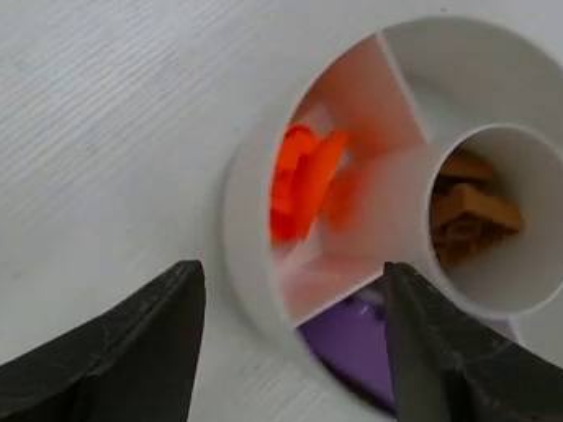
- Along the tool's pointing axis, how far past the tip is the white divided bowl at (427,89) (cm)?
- 15.1 centimetres
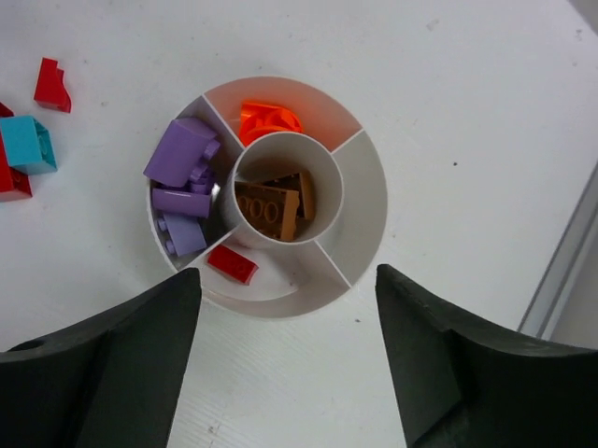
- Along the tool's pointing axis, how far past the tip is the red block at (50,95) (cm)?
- 15.7 centimetres
